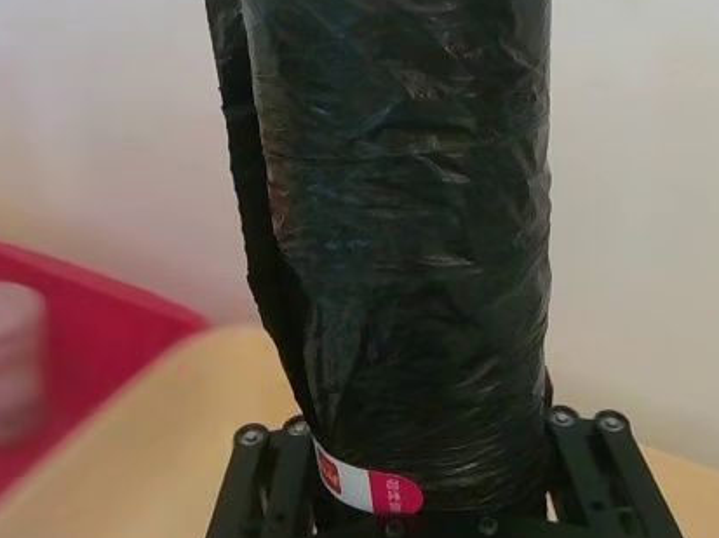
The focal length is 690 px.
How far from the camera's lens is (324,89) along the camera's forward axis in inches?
3.63

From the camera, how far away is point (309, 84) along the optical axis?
0.093 metres

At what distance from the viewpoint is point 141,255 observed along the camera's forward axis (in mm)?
492

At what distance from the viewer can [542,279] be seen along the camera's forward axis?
0.115 m

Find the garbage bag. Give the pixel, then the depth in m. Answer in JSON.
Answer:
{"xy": [401, 209], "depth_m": 0.097}

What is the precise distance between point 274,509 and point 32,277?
35.3cm

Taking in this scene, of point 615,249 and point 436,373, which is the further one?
point 615,249

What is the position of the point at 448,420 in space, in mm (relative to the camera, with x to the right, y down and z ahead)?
(15, 25, 116)

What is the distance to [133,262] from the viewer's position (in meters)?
0.497

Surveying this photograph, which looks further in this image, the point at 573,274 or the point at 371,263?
the point at 573,274

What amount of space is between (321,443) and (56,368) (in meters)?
0.359

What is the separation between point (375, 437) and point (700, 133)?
0.886 ft

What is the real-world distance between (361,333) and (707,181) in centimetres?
27.8

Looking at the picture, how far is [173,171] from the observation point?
1.480 ft

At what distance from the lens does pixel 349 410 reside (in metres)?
0.118

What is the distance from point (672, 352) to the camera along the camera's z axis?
1.215 ft

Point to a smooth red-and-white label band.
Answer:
(368,484)

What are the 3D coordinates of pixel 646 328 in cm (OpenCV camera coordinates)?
(15.9, 3.3, 37.0)

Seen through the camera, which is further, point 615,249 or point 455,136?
point 615,249
